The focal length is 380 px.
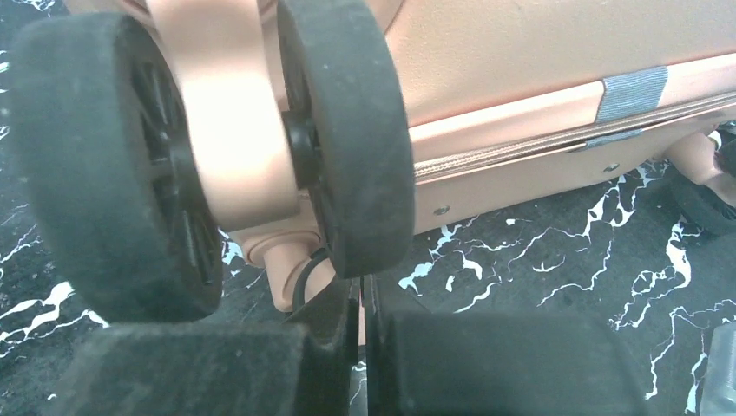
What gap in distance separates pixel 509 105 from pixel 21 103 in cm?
13.3

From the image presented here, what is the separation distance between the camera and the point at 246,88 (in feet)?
0.245

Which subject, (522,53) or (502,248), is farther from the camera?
(502,248)

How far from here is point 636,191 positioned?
29.4cm

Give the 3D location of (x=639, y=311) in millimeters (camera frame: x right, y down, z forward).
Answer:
(179, 66, 246)

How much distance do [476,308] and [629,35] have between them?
0.165 meters

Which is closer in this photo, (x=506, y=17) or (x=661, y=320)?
(x=506, y=17)

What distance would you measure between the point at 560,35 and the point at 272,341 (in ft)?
0.457

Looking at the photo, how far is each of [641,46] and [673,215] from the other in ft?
0.676

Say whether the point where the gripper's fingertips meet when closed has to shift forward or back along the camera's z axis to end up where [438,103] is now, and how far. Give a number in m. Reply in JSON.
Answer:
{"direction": "back", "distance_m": 0.022}

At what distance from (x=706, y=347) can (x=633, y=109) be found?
18.6cm

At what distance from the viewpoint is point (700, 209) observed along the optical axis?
10.46 inches

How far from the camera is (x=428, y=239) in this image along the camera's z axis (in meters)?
0.261

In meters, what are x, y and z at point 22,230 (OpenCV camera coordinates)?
(-0.225, 0.012, 0.242)

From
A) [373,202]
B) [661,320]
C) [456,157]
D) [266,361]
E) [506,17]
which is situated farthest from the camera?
[661,320]

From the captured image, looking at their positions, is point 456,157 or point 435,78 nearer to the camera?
point 435,78

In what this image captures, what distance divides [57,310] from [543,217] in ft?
1.056

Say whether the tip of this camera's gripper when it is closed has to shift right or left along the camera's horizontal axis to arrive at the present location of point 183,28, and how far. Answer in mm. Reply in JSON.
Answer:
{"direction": "left", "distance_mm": 35}

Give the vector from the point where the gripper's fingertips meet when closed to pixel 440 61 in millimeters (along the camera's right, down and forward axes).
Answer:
(24, -67, -31)

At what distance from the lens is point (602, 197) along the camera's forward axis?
0.947 ft

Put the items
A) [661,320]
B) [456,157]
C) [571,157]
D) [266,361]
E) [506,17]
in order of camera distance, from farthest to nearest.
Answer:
[661,320] → [571,157] → [456,157] → [506,17] → [266,361]

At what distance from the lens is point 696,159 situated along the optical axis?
26.0cm

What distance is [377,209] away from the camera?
0.061 meters

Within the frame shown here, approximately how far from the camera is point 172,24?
0.073m

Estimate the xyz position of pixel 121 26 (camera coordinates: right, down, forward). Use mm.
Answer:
(-40, -30, 61)

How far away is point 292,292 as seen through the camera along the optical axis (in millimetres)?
190

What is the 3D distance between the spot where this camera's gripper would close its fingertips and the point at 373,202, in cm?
9.1
